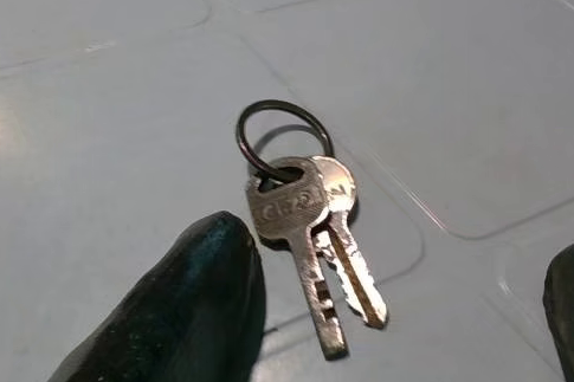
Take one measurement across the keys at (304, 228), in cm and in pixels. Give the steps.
Real span: about 2.1 cm
Edge pixels: (259, 239), (350, 217)
Span in pixels = sqrt((350 - 259)^2 + (239 - 217)^2) = 94 px
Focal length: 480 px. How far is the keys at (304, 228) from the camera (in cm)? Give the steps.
Distance from the camera = focal length * real span / span in pixels = 480 * 2.1 / 94 = 10.7 cm
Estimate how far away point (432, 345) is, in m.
0.098
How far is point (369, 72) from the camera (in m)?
0.145
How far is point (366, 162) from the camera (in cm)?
12.4
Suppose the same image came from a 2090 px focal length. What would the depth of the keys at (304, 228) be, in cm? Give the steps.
Distance from the camera = focal length * real span / span in pixels = 2090 * 2.1 / 94 = 46.7 cm
